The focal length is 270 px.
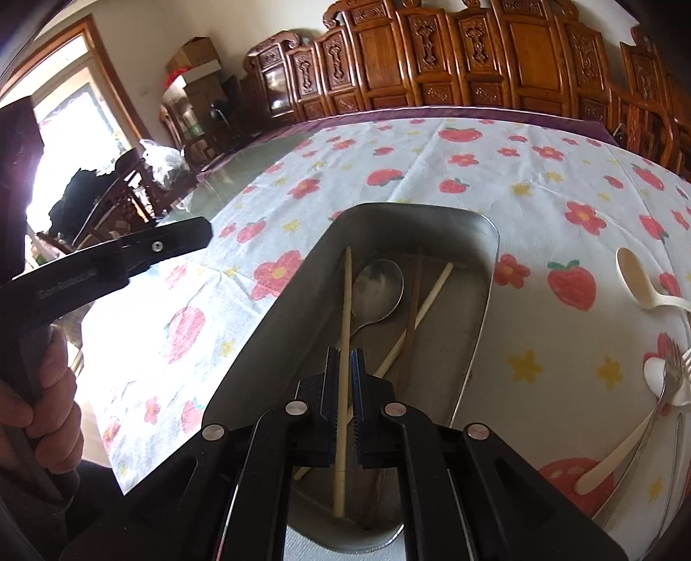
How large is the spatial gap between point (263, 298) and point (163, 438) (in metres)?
0.176

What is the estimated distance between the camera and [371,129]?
1.644 feet

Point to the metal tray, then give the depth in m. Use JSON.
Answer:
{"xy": [277, 311], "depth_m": 0.165}

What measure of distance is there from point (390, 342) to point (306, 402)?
0.357 ft

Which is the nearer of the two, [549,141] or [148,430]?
[148,430]

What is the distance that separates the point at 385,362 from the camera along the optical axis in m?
0.171

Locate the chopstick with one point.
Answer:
[344, 345]

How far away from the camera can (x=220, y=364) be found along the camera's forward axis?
21.7 centimetres

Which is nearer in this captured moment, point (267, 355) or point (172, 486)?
point (172, 486)

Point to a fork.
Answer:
[674,371]

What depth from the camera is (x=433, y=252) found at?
0.206 metres

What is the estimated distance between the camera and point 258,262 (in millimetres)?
297

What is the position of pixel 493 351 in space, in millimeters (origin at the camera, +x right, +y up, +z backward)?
(98, -40, -152)

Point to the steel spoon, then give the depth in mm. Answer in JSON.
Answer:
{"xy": [378, 291], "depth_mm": 202}

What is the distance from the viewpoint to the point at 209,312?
270mm

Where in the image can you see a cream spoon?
(639, 281)

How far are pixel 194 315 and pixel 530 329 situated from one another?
32.8cm

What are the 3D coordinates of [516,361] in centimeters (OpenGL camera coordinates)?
(11.1, -4.6, -14.1)

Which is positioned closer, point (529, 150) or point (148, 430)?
point (148, 430)

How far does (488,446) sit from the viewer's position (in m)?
0.057

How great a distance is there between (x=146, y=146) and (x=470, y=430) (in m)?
2.138

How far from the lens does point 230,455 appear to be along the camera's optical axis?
0.062m
